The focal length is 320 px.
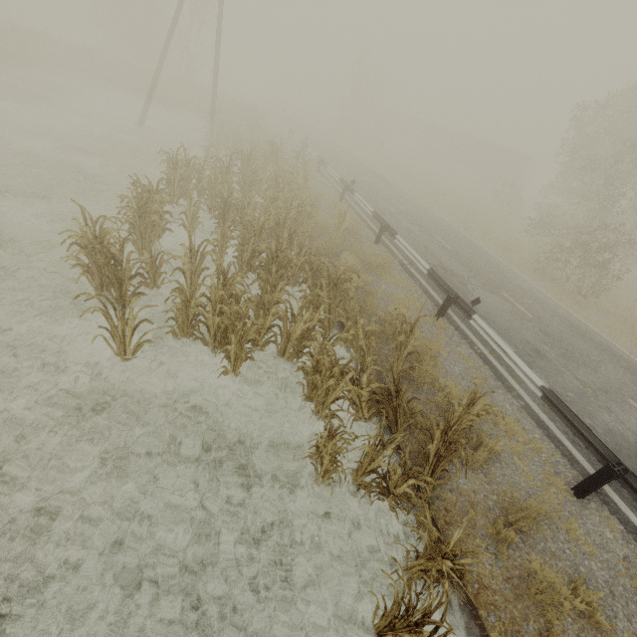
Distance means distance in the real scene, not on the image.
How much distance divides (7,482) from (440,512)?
231 inches

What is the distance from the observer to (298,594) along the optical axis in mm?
3930

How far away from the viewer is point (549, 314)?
39.3 feet

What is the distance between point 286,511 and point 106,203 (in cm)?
1061

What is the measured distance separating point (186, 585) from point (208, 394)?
8.98 feet

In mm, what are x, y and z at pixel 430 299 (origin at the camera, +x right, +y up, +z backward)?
(3653, 633, -10391)

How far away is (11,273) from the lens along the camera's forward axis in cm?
670

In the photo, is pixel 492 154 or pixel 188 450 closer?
pixel 188 450

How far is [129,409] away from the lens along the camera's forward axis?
16.9 feet

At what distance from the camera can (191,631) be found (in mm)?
3430

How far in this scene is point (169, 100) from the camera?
28.0 meters

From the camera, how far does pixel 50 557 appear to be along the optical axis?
3.56 m

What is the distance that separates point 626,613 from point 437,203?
24.7 m

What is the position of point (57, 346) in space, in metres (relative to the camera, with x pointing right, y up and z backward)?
(-4.63, -0.50, -5.64)

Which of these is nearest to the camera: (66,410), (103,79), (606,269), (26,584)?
(26,584)

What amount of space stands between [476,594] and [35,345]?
7.76m

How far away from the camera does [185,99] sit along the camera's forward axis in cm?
2684

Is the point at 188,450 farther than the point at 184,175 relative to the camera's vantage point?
No

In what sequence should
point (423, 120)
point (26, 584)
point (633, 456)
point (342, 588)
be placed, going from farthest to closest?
1. point (423, 120)
2. point (633, 456)
3. point (342, 588)
4. point (26, 584)

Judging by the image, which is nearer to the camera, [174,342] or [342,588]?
[342,588]

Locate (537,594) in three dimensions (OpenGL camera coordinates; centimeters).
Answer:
(278, -350, -403)

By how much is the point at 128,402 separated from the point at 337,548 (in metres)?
3.93
